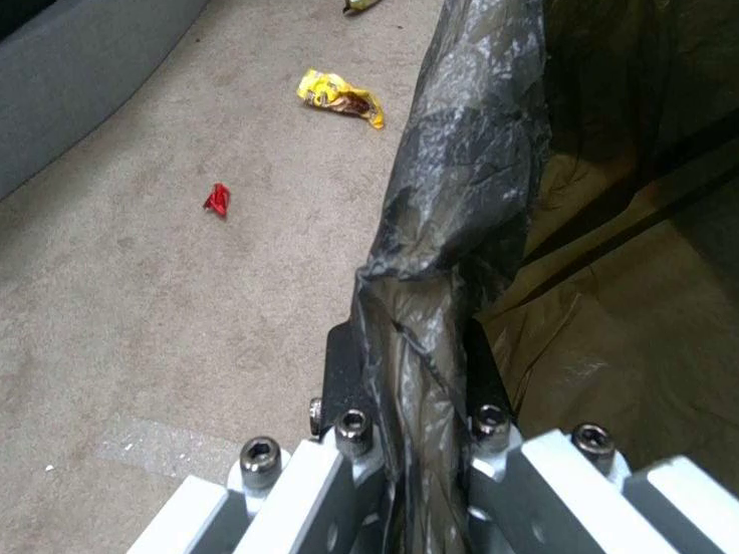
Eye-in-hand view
Along the camera's viewing axis, the point at (223,372) is 56 cm out.
Seen from the camera, the crinkly black bag at (469,156) lies at a depth of 11 cm.
Measured in 3D, the distance from the point at (422,38) to the point at (307,224) is 48 cm.
